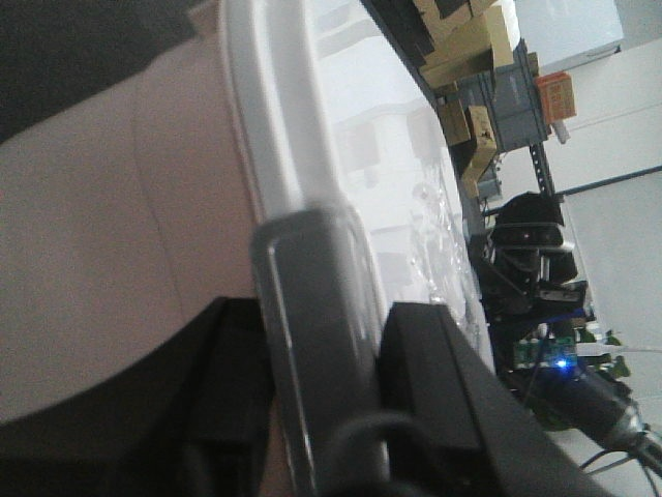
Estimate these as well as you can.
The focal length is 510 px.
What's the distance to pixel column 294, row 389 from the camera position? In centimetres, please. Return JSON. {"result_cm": 9.2}
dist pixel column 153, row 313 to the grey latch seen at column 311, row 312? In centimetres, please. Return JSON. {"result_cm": 5.9}
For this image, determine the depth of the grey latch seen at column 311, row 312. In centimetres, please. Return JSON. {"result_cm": 9.2}
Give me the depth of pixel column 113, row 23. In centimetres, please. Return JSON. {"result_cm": 33.3}
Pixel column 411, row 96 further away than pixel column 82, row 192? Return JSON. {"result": true}
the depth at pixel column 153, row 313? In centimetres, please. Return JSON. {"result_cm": 13.3}
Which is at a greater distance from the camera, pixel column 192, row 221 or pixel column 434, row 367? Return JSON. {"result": "pixel column 192, row 221"}
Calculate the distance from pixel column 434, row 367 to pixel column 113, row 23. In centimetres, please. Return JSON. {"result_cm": 32.9}
